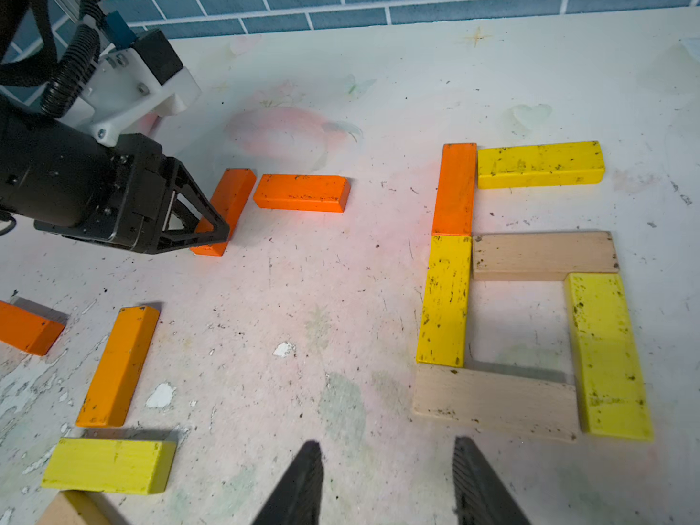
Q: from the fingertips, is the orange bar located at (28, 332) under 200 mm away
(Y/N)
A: N.
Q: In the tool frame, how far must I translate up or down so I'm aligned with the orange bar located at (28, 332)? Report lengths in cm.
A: 9.0 cm down.
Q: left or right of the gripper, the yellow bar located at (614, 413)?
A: Right.
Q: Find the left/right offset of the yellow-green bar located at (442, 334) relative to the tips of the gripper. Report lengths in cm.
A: 4.0 cm right.
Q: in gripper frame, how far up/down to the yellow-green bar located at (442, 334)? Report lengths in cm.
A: 4.2 cm down.
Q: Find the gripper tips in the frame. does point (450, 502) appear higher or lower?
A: Lower.
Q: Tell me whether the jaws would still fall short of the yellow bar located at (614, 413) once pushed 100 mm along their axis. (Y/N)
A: N.
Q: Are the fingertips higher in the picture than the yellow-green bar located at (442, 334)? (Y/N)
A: N.
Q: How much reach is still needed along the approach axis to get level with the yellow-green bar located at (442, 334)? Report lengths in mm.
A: 108 mm.
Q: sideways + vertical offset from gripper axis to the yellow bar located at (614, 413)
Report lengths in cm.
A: 12.5 cm right, 5.4 cm down.
